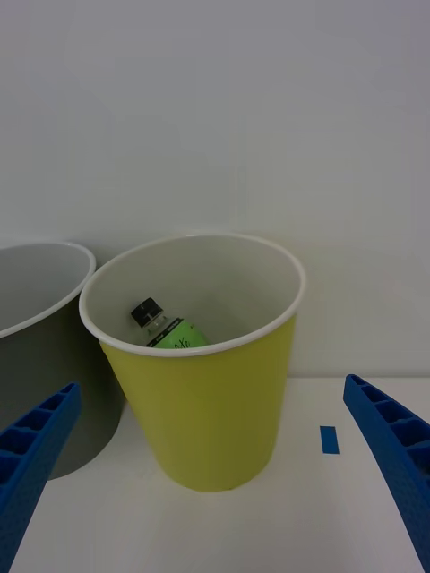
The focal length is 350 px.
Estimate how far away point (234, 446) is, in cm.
33.5
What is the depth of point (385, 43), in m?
0.304
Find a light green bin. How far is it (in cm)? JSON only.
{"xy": [206, 358], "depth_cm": 25.1}
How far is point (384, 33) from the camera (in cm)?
30.1
